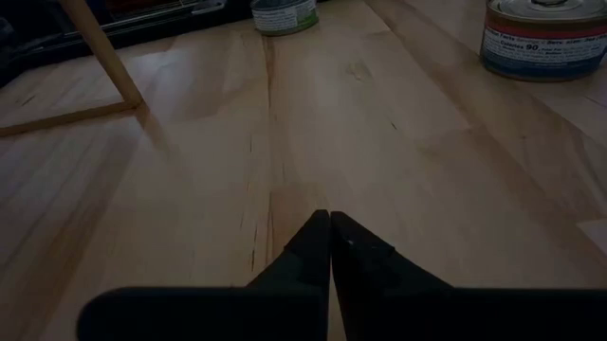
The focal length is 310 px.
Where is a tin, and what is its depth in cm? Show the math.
Pixel: (283, 17)
Edges: (253, 17), (317, 17)
Span in the image = 317 - 253 = 64 px
Real span ≈ 7.9 cm
Distance from the camera = focal length × real span / span in the image = 310 × 7.9 / 64 = 38.3 cm
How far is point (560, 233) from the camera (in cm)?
13.3
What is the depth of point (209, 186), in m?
0.197
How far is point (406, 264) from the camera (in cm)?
6.8
